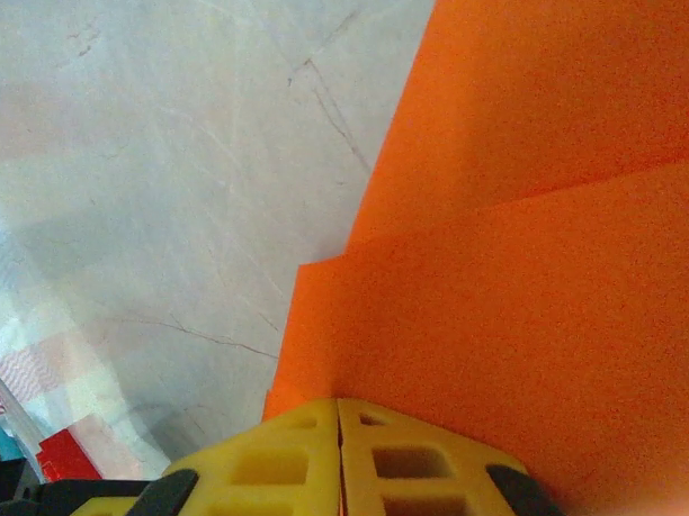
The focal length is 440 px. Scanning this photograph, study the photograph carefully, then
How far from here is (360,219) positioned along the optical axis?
72 millimetres

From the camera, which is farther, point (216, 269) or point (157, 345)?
point (157, 345)

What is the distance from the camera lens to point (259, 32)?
7.2 centimetres

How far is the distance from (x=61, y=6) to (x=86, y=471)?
1.011 ft

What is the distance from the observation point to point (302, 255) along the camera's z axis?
85 mm

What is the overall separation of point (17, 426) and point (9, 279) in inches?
15.22

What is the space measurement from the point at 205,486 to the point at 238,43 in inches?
2.78

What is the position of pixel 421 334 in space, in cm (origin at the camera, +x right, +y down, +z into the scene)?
(1.3, 1.2, 7.2)

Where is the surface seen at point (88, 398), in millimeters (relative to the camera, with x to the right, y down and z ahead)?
(-145, 80, 246)

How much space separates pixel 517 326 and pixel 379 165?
30 millimetres

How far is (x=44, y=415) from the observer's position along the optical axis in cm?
37.9

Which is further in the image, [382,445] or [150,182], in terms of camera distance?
[150,182]

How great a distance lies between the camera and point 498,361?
0.064m

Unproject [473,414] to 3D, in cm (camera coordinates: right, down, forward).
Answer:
(2.0, 2.4, 6.9)

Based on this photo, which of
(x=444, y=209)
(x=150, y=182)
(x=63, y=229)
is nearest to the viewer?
(x=444, y=209)

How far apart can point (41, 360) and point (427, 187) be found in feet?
1.112

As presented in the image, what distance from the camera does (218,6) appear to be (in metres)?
0.076

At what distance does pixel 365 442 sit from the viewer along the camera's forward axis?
0.070 meters

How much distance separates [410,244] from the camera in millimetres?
68

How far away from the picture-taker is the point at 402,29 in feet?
0.186

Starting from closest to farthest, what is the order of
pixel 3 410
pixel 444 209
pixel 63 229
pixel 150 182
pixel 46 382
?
pixel 444 209 → pixel 150 182 → pixel 63 229 → pixel 46 382 → pixel 3 410

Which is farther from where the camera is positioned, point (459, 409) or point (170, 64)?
point (170, 64)

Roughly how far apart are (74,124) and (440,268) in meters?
0.125
